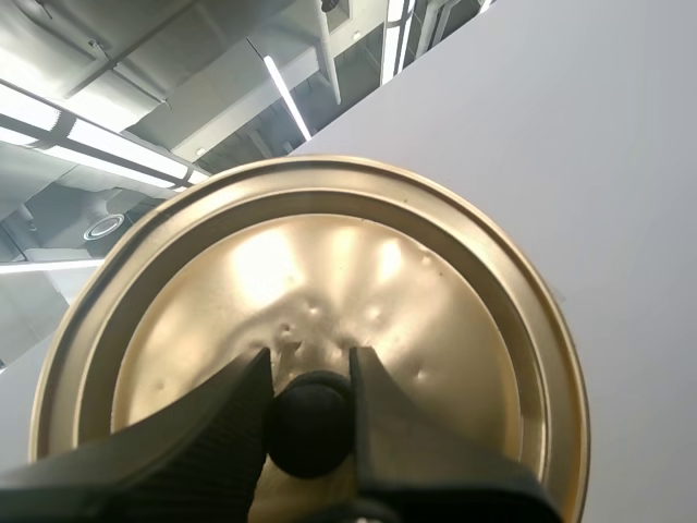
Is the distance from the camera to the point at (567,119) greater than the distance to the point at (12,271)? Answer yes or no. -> No
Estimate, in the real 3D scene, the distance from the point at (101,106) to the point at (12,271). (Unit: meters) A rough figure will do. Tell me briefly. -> approx 1.2 meters
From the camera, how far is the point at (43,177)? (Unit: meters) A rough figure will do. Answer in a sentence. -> That's 2.3 meters.
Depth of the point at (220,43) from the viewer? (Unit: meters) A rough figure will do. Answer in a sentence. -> The point at (220,43) sits about 2.3 meters away.
